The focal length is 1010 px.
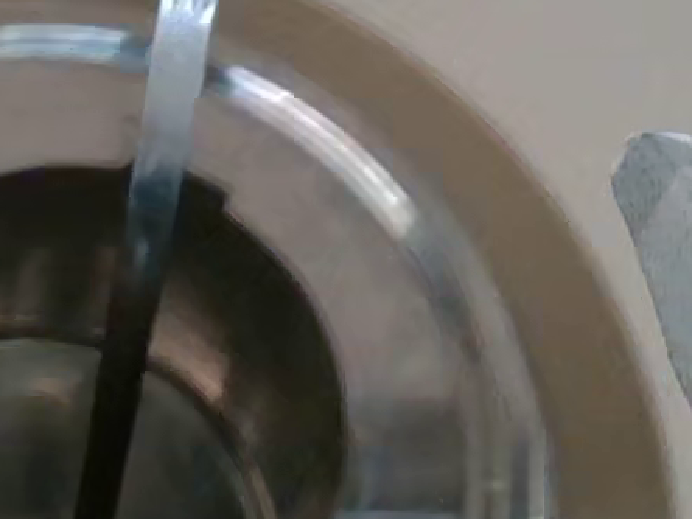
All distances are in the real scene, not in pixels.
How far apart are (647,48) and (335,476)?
0.614 feet

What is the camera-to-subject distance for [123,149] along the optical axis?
27.8cm

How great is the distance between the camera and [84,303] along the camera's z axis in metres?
0.261

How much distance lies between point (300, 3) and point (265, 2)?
12 millimetres

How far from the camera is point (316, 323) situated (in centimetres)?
27.4

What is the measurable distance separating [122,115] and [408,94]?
88 mm

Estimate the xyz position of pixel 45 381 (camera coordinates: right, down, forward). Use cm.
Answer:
(-7.6, 3.1, 24.8)

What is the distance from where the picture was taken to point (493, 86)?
1.077 feet

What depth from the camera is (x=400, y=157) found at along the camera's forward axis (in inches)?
11.88

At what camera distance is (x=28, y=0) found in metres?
0.285

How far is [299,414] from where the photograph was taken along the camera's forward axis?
0.263 metres

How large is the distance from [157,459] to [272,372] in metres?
0.038

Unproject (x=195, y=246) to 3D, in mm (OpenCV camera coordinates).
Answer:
(-42, -4, 272)

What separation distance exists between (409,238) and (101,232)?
86 mm

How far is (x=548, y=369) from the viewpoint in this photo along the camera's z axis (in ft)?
0.944

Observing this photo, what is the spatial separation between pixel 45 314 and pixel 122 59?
8.1 cm

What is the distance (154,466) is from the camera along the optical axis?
0.249 m

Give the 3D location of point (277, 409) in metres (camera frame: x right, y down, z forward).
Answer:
(-0.019, 0.038, 0.261)
